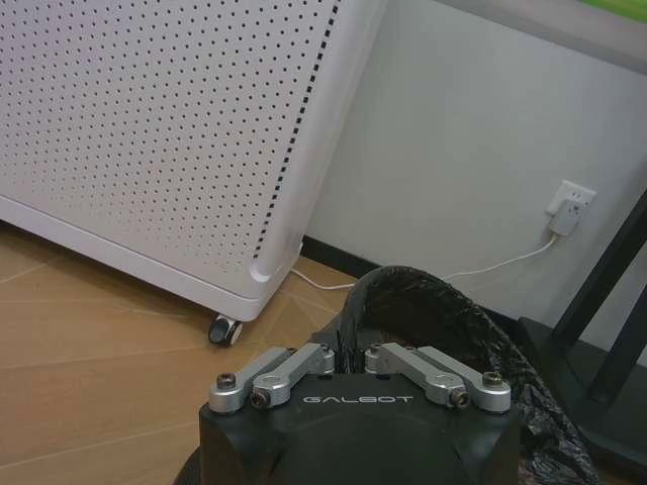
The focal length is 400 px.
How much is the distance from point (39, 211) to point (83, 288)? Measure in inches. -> roughly 5.4 inches
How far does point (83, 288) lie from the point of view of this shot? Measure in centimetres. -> It's about 64.4 centimetres away.
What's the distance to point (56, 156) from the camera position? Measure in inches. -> I'd estimate 23.1 inches.
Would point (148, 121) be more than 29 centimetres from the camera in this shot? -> yes
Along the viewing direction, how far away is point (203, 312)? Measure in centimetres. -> Maybe 70.1 centimetres.
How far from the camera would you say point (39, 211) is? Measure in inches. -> Around 24.4 inches.
